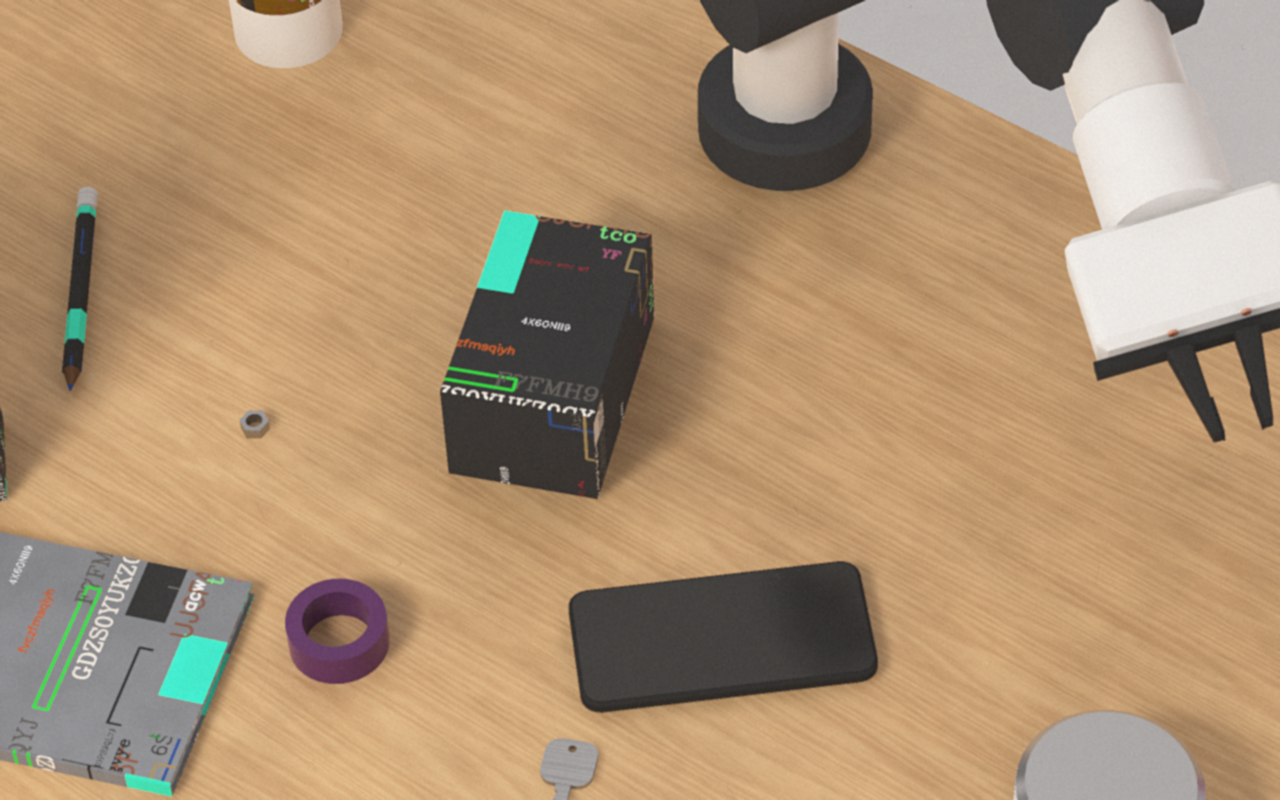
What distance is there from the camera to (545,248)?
1.741 metres

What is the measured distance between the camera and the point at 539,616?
66.05 inches

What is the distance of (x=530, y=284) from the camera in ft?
5.663

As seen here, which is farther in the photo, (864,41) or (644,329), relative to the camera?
(864,41)

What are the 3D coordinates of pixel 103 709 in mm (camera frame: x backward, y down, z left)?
(-1637, 145, 251)

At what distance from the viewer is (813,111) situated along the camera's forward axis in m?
1.833

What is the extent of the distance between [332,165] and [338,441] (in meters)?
0.191

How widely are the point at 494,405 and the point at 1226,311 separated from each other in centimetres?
35.5

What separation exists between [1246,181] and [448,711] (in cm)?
146.4

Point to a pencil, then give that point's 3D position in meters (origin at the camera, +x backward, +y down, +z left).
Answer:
(79,285), at (-1.808, -0.059, 0.290)

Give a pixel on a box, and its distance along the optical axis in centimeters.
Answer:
(548, 354), 169.7 centimeters

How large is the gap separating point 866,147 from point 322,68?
0.996ft

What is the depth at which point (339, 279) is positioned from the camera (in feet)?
5.968

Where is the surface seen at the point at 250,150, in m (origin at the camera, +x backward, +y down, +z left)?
(-1.880, -0.134, 0.209)

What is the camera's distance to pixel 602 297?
5.642ft

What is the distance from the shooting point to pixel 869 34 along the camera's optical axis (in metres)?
3.060

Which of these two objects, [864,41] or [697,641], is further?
[864,41]

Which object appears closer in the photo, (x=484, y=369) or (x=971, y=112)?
(x=484, y=369)

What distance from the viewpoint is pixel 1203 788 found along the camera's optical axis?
1568 millimetres
